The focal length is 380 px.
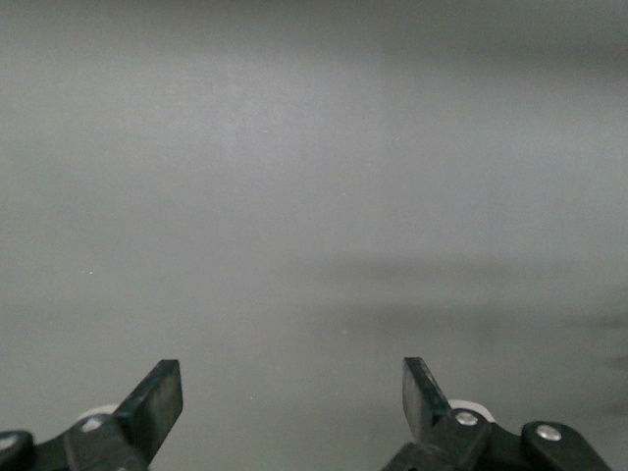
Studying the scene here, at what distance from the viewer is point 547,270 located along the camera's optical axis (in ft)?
1.837

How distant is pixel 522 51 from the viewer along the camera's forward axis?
1.660 feet

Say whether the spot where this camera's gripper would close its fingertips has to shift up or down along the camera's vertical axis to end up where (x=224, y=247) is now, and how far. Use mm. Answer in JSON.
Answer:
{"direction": "up", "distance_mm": 50}

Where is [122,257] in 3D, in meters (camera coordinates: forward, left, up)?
(0.566, 0.292, -0.027)

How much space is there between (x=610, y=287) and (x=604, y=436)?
0.251 metres

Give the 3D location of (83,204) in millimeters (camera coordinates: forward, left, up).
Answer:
(552, 341, 51)

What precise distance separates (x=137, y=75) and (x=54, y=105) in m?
0.127

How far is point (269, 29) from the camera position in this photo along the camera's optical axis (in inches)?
19.92

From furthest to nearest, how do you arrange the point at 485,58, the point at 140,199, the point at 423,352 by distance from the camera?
the point at 423,352
the point at 140,199
the point at 485,58

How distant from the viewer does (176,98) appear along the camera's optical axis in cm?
52.3

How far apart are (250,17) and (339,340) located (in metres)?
0.474

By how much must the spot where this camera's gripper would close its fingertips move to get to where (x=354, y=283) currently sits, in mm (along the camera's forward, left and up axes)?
(403, -66, -2)

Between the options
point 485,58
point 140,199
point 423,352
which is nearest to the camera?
point 485,58

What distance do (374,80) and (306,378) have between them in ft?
1.482

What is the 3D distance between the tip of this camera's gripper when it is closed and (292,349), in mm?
439

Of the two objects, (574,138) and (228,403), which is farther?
(228,403)

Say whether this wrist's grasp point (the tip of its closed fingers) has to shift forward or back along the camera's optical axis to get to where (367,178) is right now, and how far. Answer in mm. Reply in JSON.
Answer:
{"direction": "forward", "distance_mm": 375}

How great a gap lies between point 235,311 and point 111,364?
0.728ft

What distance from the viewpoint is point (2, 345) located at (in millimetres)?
594

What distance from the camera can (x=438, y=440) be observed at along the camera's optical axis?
0.096 metres

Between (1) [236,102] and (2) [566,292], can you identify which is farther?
(2) [566,292]

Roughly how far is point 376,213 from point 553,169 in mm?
258

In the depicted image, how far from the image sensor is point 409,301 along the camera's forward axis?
57.2 cm

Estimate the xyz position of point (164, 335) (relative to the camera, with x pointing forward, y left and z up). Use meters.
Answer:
(0.587, 0.237, -0.148)

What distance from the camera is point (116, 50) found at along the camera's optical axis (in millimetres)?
513

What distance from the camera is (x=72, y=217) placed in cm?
55.6

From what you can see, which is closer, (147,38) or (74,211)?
(147,38)
